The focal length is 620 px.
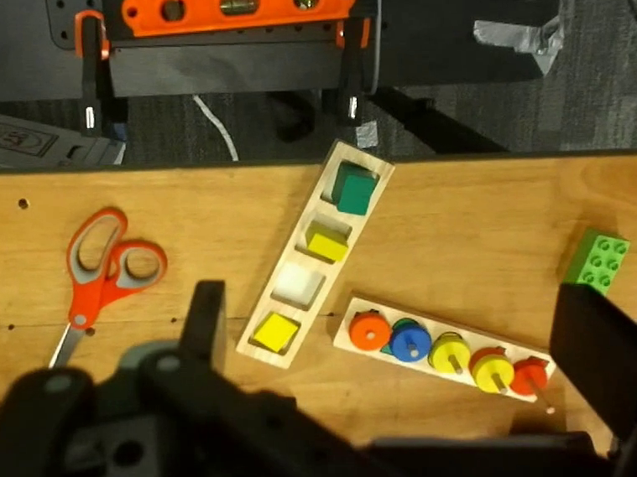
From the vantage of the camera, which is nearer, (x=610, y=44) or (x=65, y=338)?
(x=65, y=338)

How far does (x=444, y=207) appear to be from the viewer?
545mm

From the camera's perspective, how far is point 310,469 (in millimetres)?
82

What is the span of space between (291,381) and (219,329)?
0.485 metres

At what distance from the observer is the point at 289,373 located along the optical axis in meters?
0.601

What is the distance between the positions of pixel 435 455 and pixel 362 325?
0.470 meters

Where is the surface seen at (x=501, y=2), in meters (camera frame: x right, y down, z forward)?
(0.163, -0.211, 0.557)

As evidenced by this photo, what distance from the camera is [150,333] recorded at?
0.567 m

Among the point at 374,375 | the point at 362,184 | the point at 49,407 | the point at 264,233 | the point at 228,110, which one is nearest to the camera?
the point at 49,407

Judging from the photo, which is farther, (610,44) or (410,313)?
(610,44)

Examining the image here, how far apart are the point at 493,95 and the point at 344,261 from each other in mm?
854

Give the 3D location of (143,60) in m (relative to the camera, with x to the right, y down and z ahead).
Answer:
(-0.155, -0.158, 0.532)

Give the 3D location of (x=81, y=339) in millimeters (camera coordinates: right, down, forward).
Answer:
(-218, 94, 557)

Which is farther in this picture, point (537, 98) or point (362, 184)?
point (537, 98)

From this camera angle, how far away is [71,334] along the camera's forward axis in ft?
1.816

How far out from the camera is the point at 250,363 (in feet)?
1.943

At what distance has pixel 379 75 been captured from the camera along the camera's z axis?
574 mm

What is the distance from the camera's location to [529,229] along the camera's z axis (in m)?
0.561

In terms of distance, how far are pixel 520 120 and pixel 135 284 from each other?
1.002 metres

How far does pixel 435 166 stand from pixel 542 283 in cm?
15.9

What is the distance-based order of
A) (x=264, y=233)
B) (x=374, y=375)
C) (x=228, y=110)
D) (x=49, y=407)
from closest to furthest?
(x=49, y=407) → (x=264, y=233) → (x=374, y=375) → (x=228, y=110)

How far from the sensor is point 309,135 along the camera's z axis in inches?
48.27
